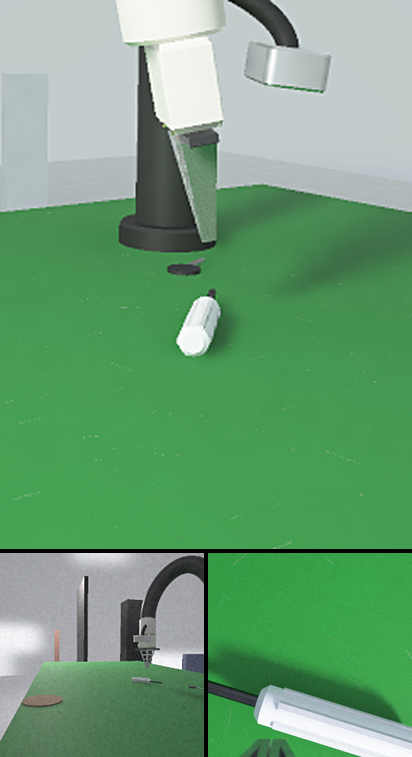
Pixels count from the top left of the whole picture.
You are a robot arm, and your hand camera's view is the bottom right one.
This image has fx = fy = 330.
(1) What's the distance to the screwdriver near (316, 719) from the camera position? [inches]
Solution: It's about 5.6 in away.
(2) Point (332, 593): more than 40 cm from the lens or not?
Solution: Nope.
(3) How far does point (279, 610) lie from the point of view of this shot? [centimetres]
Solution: Roughly 15.8 cm.
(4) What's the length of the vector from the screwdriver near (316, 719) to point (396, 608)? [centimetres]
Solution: Around 6.5 cm, point to point.
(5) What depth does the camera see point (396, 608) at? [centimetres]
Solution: It's about 15.6 cm away.
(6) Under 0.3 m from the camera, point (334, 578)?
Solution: Yep.
